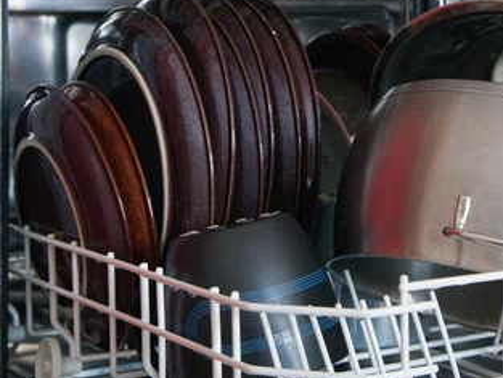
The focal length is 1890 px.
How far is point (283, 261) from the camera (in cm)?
121.2
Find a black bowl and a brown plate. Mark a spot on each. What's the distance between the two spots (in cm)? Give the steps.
Black bowl: pixel (257, 282), depth ≈ 119.8 cm
Brown plate: pixel (73, 197), depth ≈ 129.9 cm
Difference across the image ≈ 13.8 cm
Depth difference = 129.9 - 119.8 = 10.1 cm
Distance = √(difference across the image² + depth difference²) = √(13.8² + 10.1²) = 17.1 cm
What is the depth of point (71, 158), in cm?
130.5
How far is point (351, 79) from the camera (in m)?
1.537
